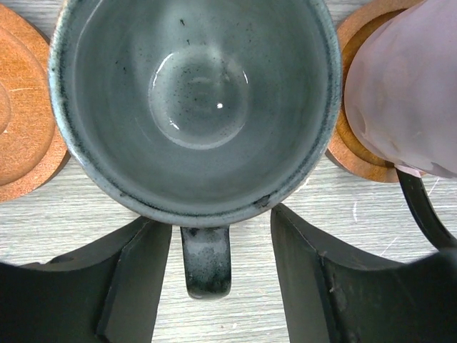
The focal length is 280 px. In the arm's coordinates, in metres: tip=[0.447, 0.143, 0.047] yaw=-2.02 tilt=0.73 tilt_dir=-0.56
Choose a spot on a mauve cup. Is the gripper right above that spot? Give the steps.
Mauve cup: pixel (403, 86)
Going straight down, the gripper lands at: (220, 208)
Error right in the picture ≈ 0.069 m
Error up in the picture ≈ 0.058 m
Picture right, in the arm's axes = (cos(yaw), sin(yaw)) = (cos(-2.02), sin(-2.02)) = (-0.434, -0.901)
Picture up, in the arm's axes = (-sin(yaw), cos(yaw)) = (0.901, -0.434)
Move = error right * picture right + error up * picture up = 0.069 * (-0.434, -0.901) + 0.058 * (0.901, -0.434) = (0.022, -0.087) m
Target = tip + move = (0.447, 0.143) + (0.022, -0.087) = (0.469, 0.056) m
Length of the move = sqrt(0.022^2 + (-0.087)^2) = 0.090 m
Lined up (within 0.02 m)? 0.090 >= 0.02, so no
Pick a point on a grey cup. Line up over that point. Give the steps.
Grey cup: pixel (196, 93)
Going straight down, the gripper lands at: (220, 208)
Error right in the picture ≈ -0.012 m
Error up in the picture ≈ 0.057 m
Picture right, in the arm's axes = (cos(yaw), sin(yaw)) = (cos(-2.02), sin(-2.02)) = (-0.434, -0.901)
Picture up, in the arm's axes = (-sin(yaw), cos(yaw)) = (0.901, -0.434)
Move = error right * picture right + error up * picture up = -0.012 * (-0.434, -0.901) + 0.057 * (0.901, -0.434) = (0.057, -0.014) m
Target = tip + move = (0.447, 0.143) + (0.057, -0.014) = (0.504, 0.129) m
Length of the move = sqrt(0.057^2 + (-0.014)^2) = 0.059 m
Already lined up (within 0.02 m)? 0.059 >= 0.02, so no
